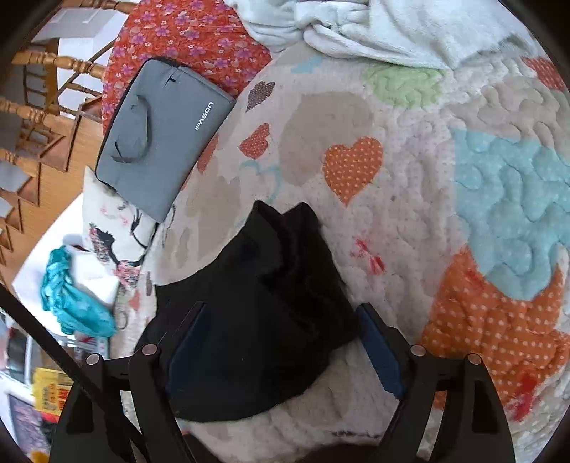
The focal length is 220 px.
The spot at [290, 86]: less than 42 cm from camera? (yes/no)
yes

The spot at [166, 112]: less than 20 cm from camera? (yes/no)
no

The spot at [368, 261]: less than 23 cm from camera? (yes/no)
yes

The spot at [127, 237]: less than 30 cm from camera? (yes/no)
no

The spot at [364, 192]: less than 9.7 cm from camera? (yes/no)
no

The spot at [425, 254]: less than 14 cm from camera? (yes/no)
yes

